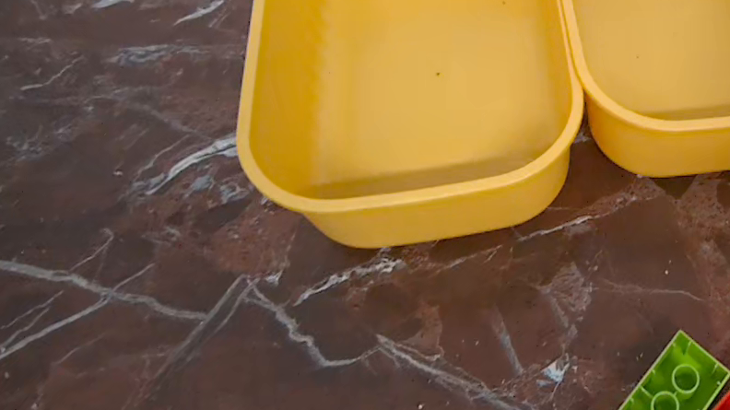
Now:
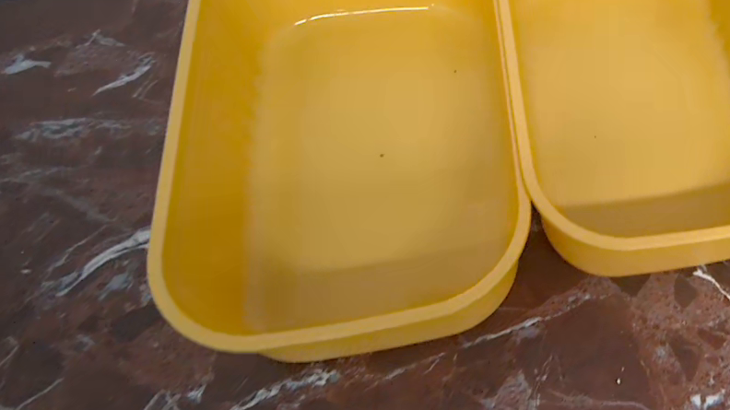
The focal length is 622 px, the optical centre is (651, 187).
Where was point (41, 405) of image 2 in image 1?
[135, 286]
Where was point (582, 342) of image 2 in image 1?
[631, 237]
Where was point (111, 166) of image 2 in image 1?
[192, 85]
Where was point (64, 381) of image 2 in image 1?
[155, 266]
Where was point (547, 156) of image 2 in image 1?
[593, 73]
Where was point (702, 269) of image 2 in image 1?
out of view
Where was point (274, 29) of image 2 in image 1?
out of view
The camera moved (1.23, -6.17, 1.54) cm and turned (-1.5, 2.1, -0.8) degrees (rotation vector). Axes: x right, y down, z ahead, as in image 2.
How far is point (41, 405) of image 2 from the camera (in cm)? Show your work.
In image 1: (135, 286)
Lens distortion: small, but non-square pixels can throw off triangulation
Depth by eye ~ 29.5 cm
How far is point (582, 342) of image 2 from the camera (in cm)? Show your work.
In image 1: (631, 237)
Lens distortion: small, but non-square pixels can throw off triangulation
Depth by eye ~ 33.9 cm
